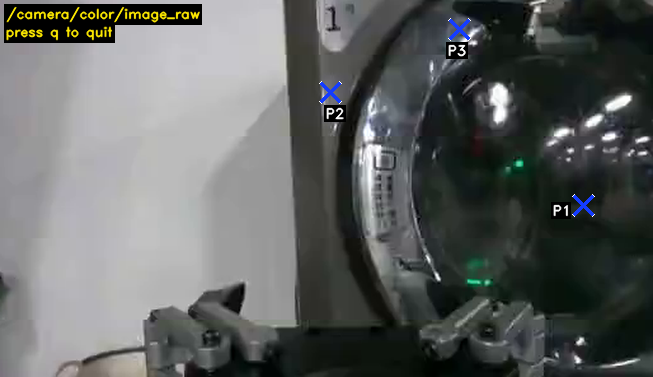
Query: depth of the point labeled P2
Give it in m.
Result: About 0.500 m from the camera.
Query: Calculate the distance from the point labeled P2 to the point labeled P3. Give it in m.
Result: Best guess: 0.178 m.
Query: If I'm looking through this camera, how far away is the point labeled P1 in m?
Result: Estimated at 0.507 m.
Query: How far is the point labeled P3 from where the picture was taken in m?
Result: It's about 0.516 m away.
